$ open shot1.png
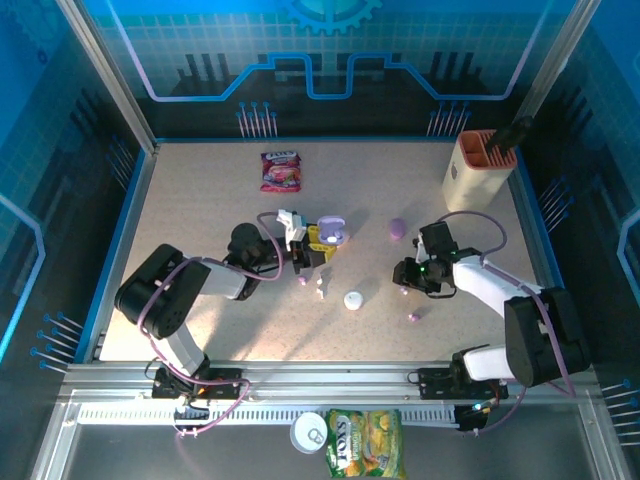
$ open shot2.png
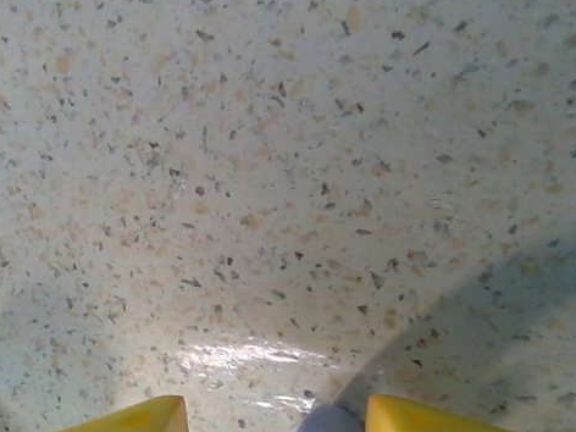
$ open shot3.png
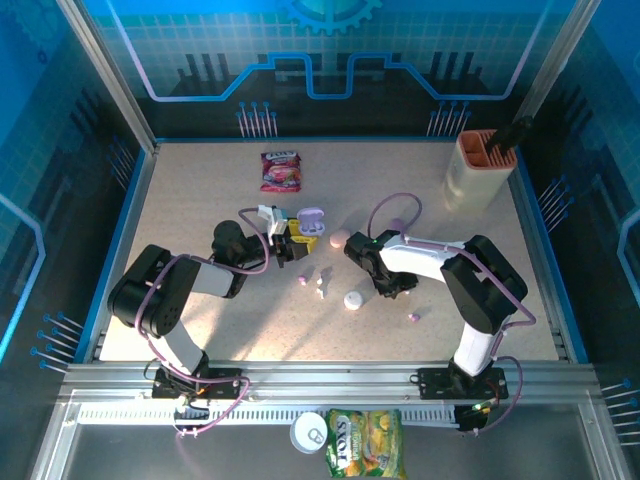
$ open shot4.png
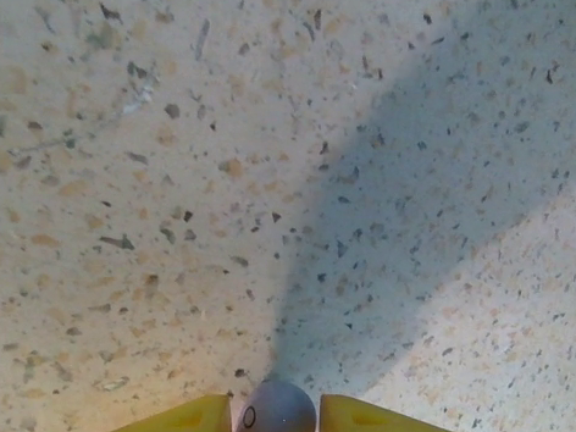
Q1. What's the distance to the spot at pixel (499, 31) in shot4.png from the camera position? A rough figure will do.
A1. ~103 millimetres

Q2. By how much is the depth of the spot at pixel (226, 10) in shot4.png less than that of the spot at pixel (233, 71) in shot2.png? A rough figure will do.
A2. 27 millimetres

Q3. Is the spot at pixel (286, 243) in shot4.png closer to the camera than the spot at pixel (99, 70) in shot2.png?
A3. yes

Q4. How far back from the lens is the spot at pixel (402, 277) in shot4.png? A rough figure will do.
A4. ~110 millimetres

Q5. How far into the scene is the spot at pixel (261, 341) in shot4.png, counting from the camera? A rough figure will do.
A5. ~96 millimetres

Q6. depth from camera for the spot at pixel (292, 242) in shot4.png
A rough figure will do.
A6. ~93 millimetres

